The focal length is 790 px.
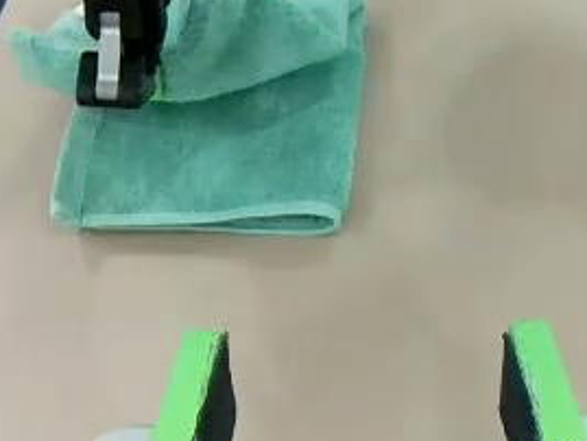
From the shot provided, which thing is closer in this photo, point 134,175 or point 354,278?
point 354,278

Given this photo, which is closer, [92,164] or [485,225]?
[485,225]

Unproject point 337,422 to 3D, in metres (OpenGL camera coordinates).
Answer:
(0.020, -0.099, -0.378)

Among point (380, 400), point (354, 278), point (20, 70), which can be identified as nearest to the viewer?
point (380, 400)

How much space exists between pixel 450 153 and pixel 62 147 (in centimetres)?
23.2

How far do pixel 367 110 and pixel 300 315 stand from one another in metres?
0.137

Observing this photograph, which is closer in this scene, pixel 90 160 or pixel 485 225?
pixel 485 225

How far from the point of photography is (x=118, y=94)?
0.320 metres

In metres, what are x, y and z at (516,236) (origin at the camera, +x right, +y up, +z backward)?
(0.120, -0.010, -0.419)

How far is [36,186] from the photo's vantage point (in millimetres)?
468

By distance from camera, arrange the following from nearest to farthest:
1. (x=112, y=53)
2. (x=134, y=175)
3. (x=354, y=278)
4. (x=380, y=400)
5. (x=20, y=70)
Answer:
1. (x=112, y=53)
2. (x=380, y=400)
3. (x=354, y=278)
4. (x=134, y=175)
5. (x=20, y=70)

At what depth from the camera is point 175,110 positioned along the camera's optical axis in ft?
1.561

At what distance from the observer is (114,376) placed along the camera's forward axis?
40.1 centimetres

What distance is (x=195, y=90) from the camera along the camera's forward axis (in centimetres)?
47.0

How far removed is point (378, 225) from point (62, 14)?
286 millimetres

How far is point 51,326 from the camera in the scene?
1.377ft

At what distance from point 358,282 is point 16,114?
0.834 feet

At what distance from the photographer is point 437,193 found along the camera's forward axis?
437 mm

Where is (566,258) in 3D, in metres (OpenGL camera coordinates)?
(0.146, -0.022, -0.408)

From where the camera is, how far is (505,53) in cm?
48.4

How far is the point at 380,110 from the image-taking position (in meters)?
0.470

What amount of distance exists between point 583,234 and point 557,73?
0.116 m

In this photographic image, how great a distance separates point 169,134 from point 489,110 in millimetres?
193
